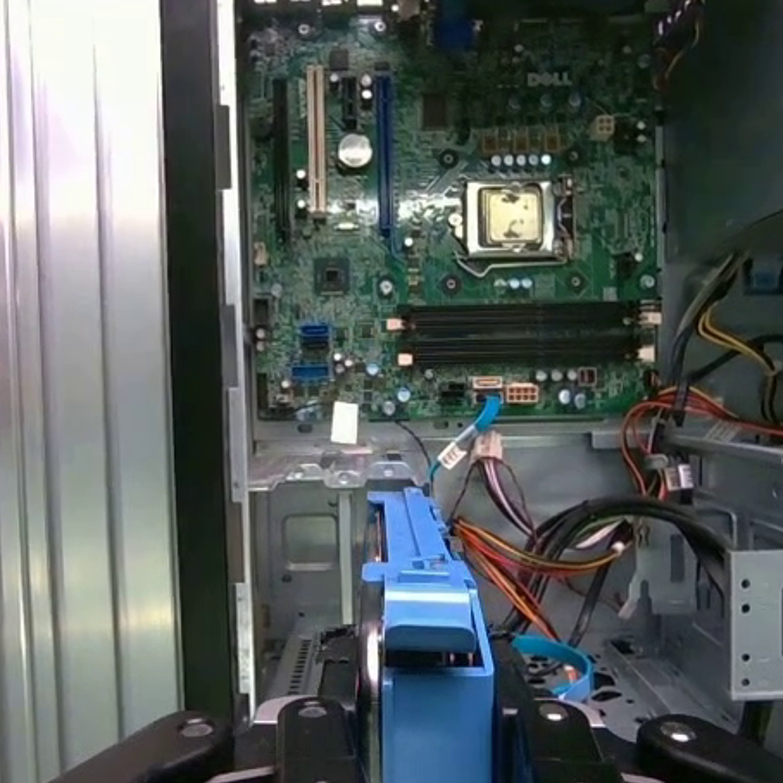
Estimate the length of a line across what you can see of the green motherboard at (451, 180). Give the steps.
Physical span ≈ 21.8 cm
Opposite edges: (451, 50), (451, 414)
Span in pixels = 414 − 50 = 364 px
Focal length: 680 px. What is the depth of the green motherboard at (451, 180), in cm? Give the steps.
Distance from the camera = focal length × physical span ÷ span in pixels = 680 × 21.8 ÷ 364 = 40.7 cm
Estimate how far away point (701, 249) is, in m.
0.382
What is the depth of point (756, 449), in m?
0.302
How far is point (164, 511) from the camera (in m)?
0.435
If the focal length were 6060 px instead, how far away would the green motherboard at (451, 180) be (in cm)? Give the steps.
Distance from the camera = focal length × physical span ÷ span in pixels = 6060 × 21.8 ÷ 364 = 362.9 cm
